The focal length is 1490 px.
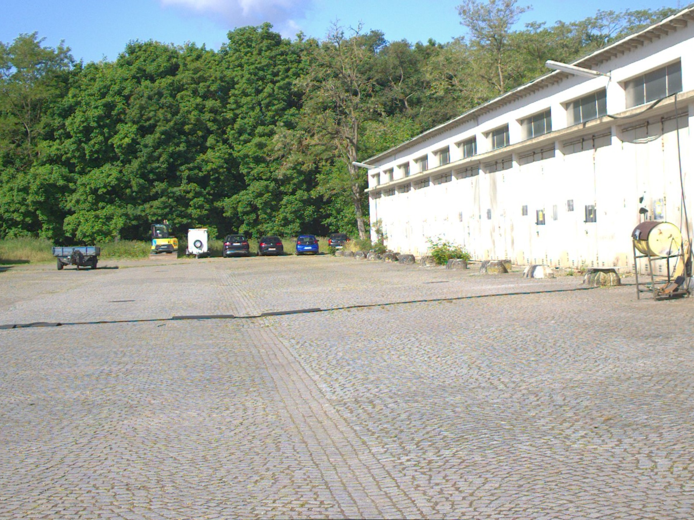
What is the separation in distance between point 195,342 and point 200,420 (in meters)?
9.59

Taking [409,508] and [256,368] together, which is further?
[256,368]

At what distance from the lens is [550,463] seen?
9273 mm

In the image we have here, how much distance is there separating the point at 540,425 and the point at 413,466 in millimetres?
1828

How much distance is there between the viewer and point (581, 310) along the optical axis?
24.3 metres

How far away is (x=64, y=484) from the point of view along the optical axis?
9.14m

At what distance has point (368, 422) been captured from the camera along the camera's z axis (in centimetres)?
1206

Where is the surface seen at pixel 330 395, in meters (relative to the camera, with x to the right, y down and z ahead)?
(-0.16, 1.29, 14.28)

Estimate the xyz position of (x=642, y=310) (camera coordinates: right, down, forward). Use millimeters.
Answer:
(4645, 799, 23367)

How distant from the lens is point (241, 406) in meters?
13.4

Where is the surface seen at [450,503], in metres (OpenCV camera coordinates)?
(0.58, 1.34, 8.26)

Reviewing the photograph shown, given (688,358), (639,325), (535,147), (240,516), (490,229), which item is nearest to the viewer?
(240,516)

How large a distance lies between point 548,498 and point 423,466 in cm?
159

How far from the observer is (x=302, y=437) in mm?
11303

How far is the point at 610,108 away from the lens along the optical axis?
39437 millimetres

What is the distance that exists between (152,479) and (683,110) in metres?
25.4

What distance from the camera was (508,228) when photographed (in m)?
53.3

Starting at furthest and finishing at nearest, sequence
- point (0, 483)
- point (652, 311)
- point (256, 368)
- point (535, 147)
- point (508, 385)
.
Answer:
point (535, 147) > point (652, 311) > point (256, 368) > point (508, 385) > point (0, 483)

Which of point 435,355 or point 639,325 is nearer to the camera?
point 435,355

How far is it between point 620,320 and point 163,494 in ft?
45.6

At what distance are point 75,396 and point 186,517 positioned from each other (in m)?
6.43

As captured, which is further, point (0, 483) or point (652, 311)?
point (652, 311)

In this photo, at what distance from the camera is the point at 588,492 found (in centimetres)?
830
